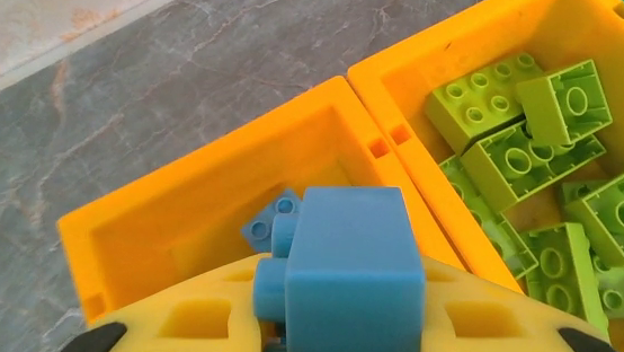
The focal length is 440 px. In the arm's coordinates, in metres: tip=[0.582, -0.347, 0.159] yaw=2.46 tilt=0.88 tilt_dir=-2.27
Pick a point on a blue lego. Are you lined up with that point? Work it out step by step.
Blue lego: pixel (353, 286)
Going straight down, the gripper lands at: (339, 277)
Offset right in the picture ≈ 0.002 m
Offset up in the picture ≈ -0.004 m
Picture right, in the arm's axes = (cos(yaw), sin(yaw)) = (cos(2.46), sin(2.46)) = (-0.777, 0.630)
Picture up, in the arm's axes = (-sin(yaw), cos(yaw)) = (-0.630, -0.777)
Move = offset right · picture right + offset up · picture up = 0.002 · (-0.777, 0.630) + (-0.004) · (-0.630, -0.777) = (0.001, 0.004) m
New position = tip + move = (0.582, -0.347) + (0.001, 0.004) = (0.583, -0.343) m
Length of the move = √(0.001² + 0.004²) = 0.004 m
Lined up (within 0.02 m)? 0.004 < 0.02, so yes
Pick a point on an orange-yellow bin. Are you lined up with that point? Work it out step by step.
Orange-yellow bin: pixel (165, 229)
Going straight down, the gripper lands at: (339, 277)
Offset right in the picture ≈ -0.076 m
Offset up in the picture ≈ 0.027 m
Picture right, in the arm's axes = (cos(yaw), sin(yaw)) = (cos(2.46), sin(2.46)) = (-0.777, 0.630)
Picture up, in the arm's axes = (-sin(yaw), cos(yaw)) = (-0.630, -0.777)
Move = offset right · picture right + offset up · picture up = -0.076 · (-0.777, 0.630) + 0.027 · (-0.630, -0.777) = (0.042, -0.069) m
New position = tip + move = (0.582, -0.347) + (0.042, -0.069) = (0.624, -0.416) m
Length of the move = √(0.042² + (-0.069)²) = 0.081 m
Lined up (within 0.02 m)? 0.081 ≥ 0.02, so no
